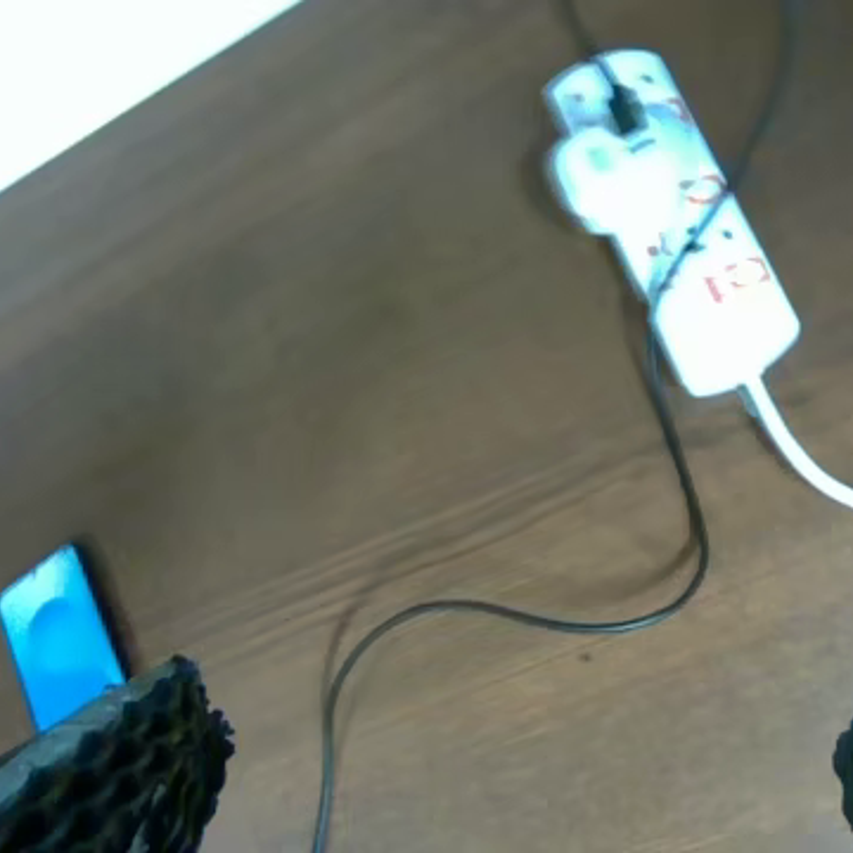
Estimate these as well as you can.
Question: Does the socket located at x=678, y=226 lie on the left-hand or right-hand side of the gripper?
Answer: Right.

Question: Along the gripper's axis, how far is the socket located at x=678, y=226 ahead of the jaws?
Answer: 13.8in.

